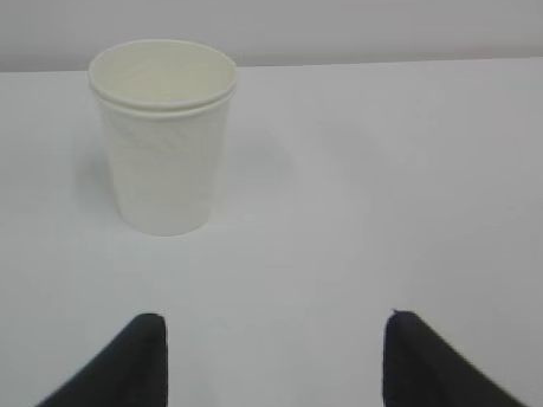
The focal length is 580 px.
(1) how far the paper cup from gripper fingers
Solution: 16.6 centimetres
